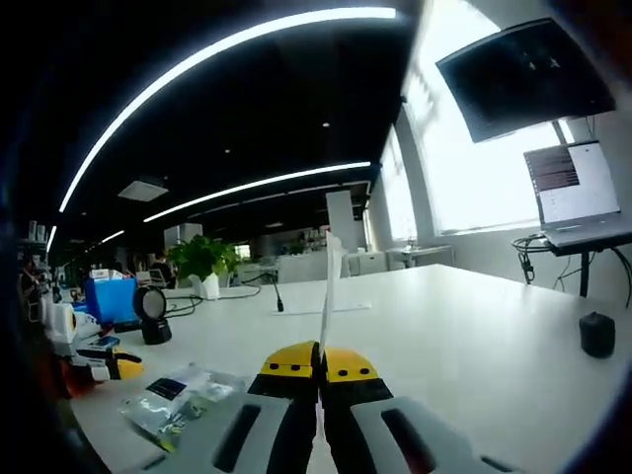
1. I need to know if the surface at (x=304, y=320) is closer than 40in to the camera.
Yes
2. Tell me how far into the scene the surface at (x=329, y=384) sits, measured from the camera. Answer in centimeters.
7.1cm
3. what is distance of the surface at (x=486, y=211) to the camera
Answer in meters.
1.128m
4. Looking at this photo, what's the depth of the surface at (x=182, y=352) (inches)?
11.9in
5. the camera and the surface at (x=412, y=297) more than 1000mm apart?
No
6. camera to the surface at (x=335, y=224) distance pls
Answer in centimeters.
460.5cm
